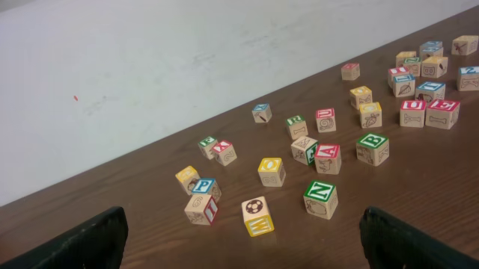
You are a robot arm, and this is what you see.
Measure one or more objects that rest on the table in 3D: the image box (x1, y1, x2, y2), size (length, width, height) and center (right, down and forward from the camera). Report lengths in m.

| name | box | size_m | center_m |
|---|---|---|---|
| wooden alphabet block | [303, 181, 338, 220] | [0.030, 0.029, 0.031] | [0.097, 0.079, 0.285] |
| wooden alphabet block | [241, 197, 275, 237] | [0.031, 0.028, 0.031] | [0.023, 0.101, 0.294] |
| wooden alphabet block | [184, 194, 218, 226] | [0.032, 0.028, 0.031] | [-0.050, 0.105, 0.333] |

